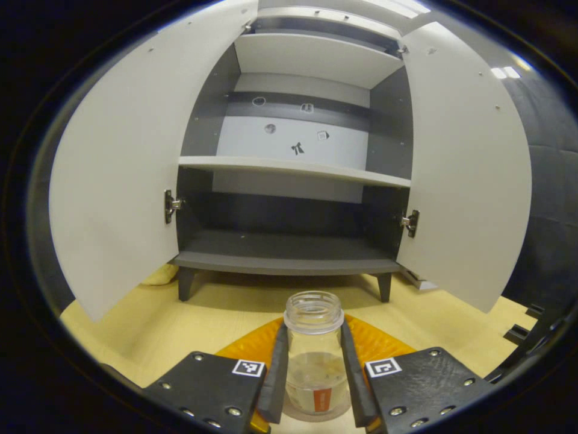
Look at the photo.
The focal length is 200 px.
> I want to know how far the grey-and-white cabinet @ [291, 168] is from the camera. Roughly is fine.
12 in
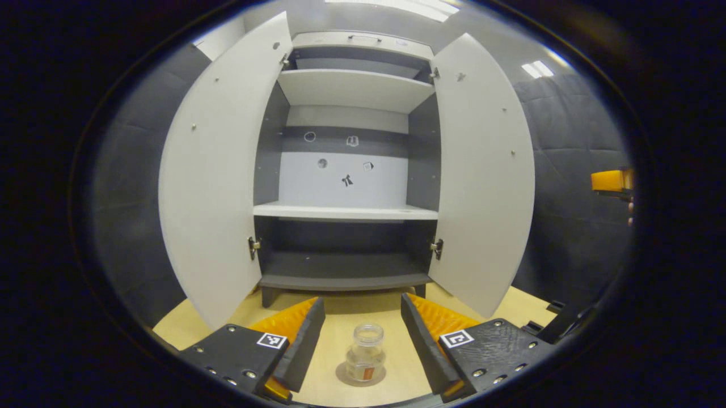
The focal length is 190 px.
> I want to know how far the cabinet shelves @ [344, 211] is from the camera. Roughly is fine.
16 in
